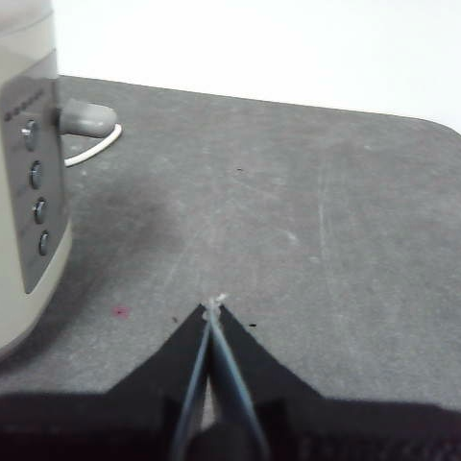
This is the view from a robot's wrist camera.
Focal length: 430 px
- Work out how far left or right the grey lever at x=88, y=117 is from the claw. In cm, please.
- left: 7.2 cm
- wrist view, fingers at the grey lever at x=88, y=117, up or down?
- up
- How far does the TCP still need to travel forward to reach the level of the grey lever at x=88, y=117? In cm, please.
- 13.4 cm
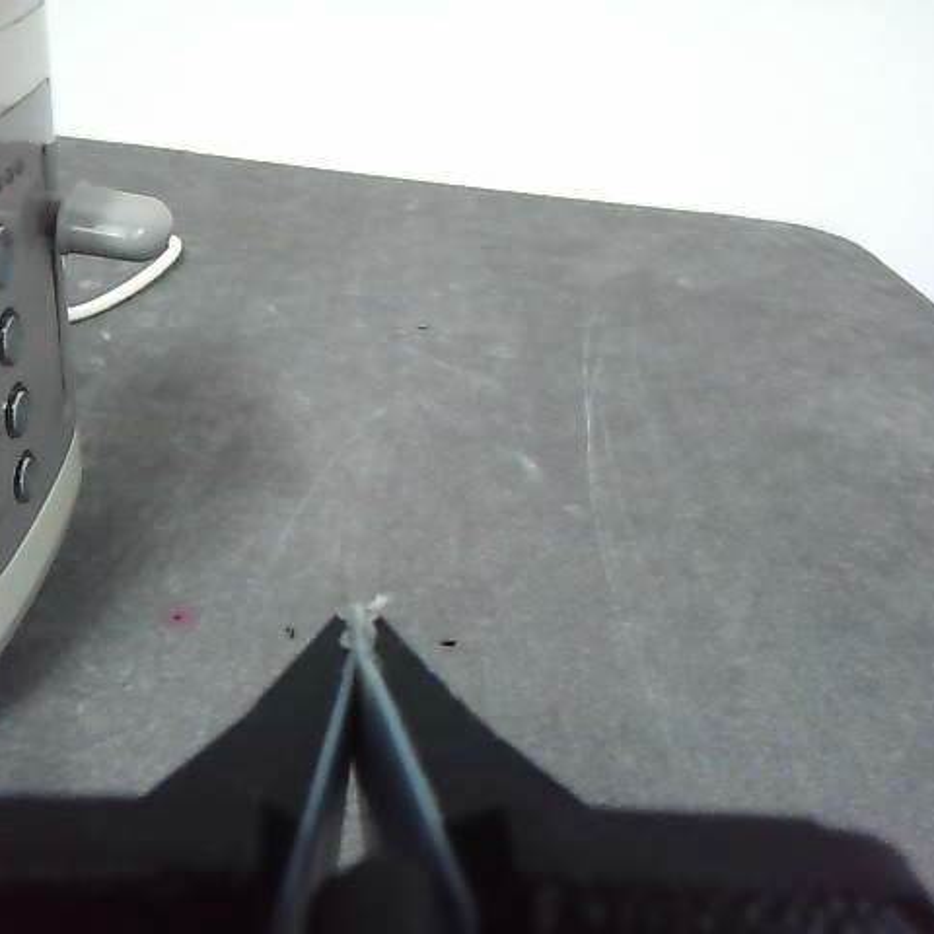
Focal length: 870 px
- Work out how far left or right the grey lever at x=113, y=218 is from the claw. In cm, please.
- left: 7.0 cm
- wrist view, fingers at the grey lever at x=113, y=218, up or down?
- up
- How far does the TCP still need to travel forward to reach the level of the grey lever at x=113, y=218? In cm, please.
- 13.4 cm
